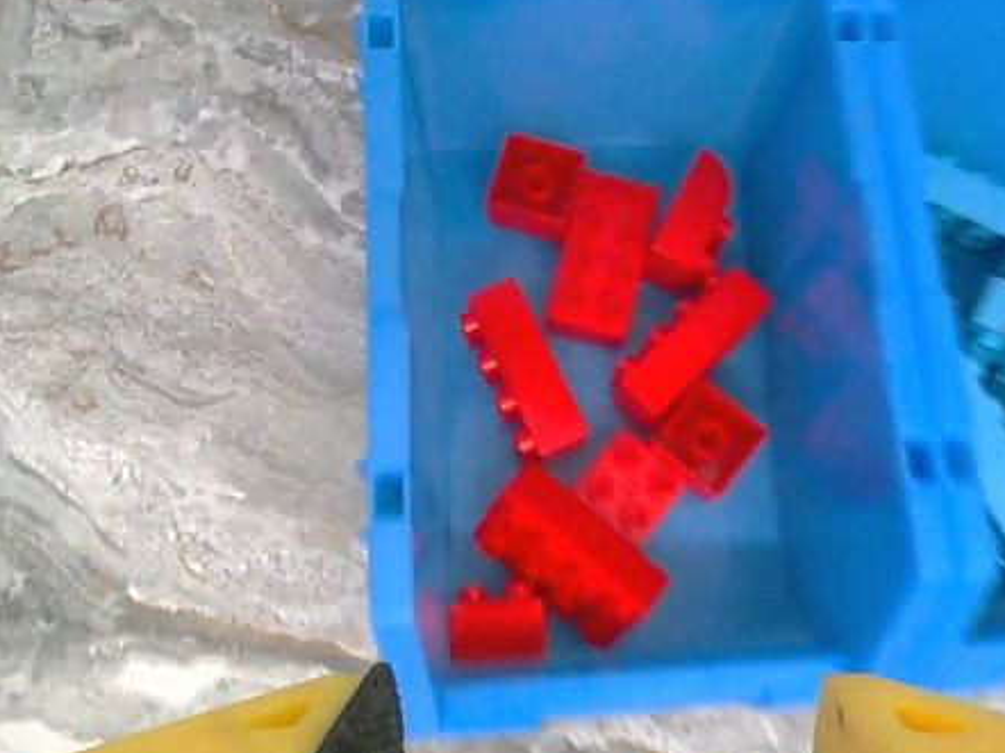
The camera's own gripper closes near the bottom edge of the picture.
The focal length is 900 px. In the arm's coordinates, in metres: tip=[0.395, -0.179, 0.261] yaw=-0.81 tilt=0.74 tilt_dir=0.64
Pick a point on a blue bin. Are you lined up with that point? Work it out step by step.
Blue bin: pixel (624, 697)
Going straight down, the gripper lands at: (539, 678)
Offset right in the picture ≈ 0.026 m
Offset up in the picture ≈ -0.006 m
Picture right, in the arm's axes = (cos(yaw), sin(yaw)) = (cos(-0.81), sin(-0.81)) = (0.689, -0.724)
Picture up, in the arm's axes = (-sin(yaw), cos(yaw)) = (0.724, 0.689)
Move = offset right × picture right + offset up × picture up = 0.026 × (0.689, -0.724) + (-0.006) × (0.724, 0.689) = (0.014, -0.023) m
Target = tip + move = (0.395, -0.179) + (0.014, -0.023) = (0.409, -0.202) m
Length of the move = √(0.014² + (-0.023)²) = 0.027 m
Lined up (within 0.02 m)? 0.027 ≥ 0.02, so no
